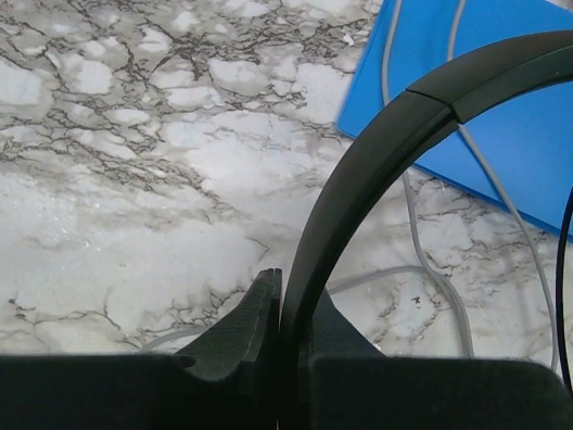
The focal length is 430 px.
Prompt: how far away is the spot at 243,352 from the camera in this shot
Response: 77 millimetres

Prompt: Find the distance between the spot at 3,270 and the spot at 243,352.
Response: 249 millimetres

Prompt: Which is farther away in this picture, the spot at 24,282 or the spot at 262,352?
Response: the spot at 24,282

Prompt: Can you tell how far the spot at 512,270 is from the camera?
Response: 324 millimetres

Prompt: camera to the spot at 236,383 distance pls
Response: 52 millimetres

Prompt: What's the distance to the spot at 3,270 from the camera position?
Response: 265 millimetres

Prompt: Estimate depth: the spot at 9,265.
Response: 265 millimetres

